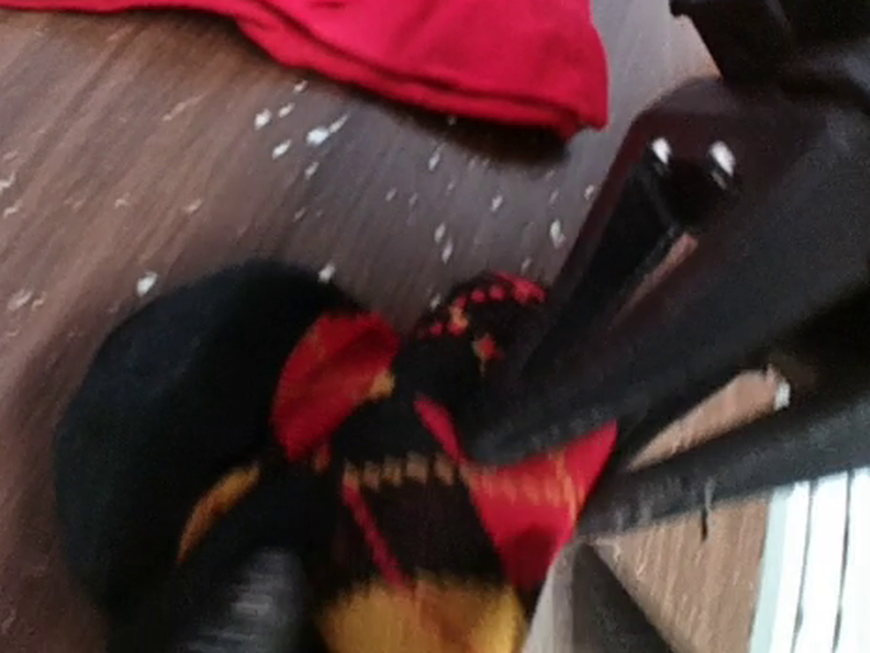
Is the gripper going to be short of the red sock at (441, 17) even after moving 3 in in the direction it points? Yes
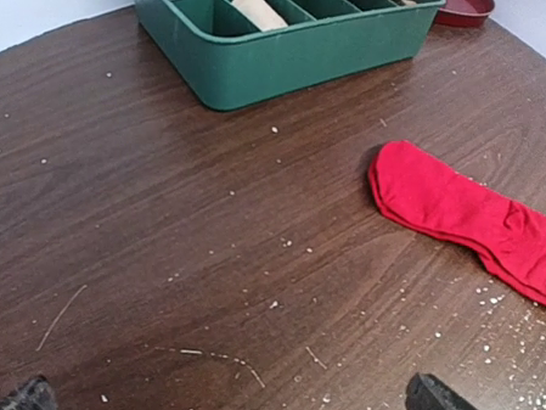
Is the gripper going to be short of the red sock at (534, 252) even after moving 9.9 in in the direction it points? No
